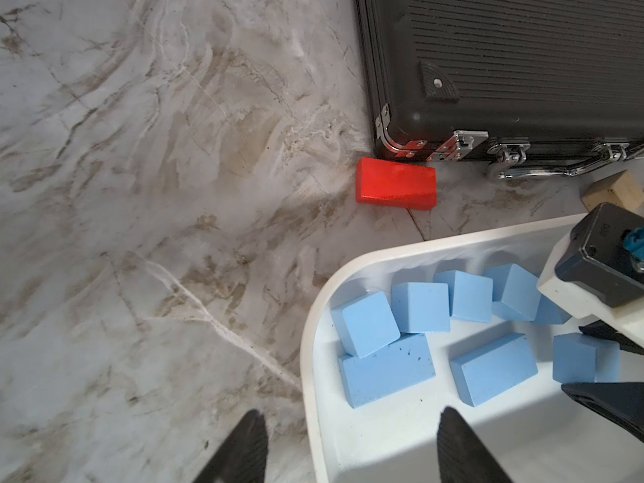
you're the gripper. is the red block at (396, 184) less than 3 in from your fingertips? (Y/N)
N.
